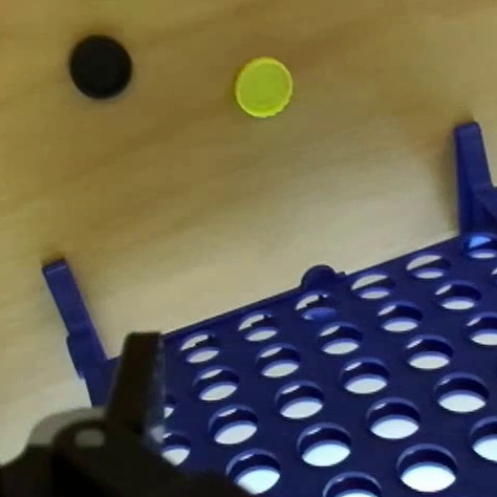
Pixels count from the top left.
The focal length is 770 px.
Q1. In a horizontally flipped copy of this photo, is the yellow round plastic chip at (263, 87) to the right or left of the black chip at (101, 61)?
A1. Left.

Q2. If you removed whichever of the black chip at (101, 61) or the yellow round plastic chip at (263, 87) is further left in the image, which would remain?
A2. The yellow round plastic chip.

